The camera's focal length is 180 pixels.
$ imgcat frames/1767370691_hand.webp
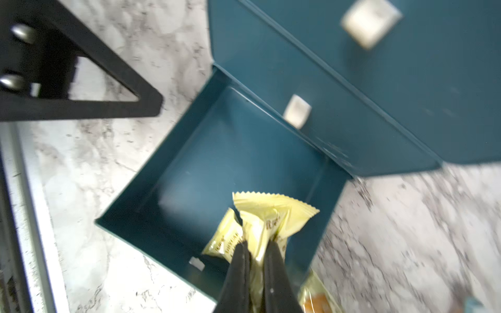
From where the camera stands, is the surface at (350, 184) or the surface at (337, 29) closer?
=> The surface at (337, 29) sits closer.
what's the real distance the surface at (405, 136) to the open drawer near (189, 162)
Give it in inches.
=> That's roughly 8.3 inches.
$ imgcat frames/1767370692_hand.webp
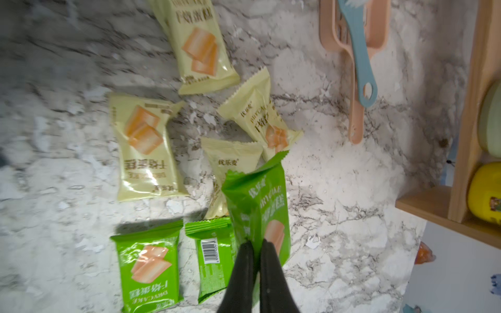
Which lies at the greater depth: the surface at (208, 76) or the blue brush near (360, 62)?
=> The blue brush near (360, 62) lies farther out.
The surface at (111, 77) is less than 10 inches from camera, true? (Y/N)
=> Y
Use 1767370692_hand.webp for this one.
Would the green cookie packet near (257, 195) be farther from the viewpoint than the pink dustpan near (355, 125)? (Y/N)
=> N
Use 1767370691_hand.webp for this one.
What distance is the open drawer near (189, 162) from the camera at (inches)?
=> It's roughly 8.9 inches from the lens.
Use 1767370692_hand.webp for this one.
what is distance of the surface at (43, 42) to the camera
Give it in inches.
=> I'd estimate 4.5 inches.
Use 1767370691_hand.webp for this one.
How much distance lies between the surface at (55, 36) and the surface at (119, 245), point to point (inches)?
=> Looks like 7.7 inches.
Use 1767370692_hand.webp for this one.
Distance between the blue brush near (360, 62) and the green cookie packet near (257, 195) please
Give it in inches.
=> About 7.5 inches apart.
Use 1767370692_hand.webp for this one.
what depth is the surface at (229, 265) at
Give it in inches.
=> 6.6 inches, roughly.
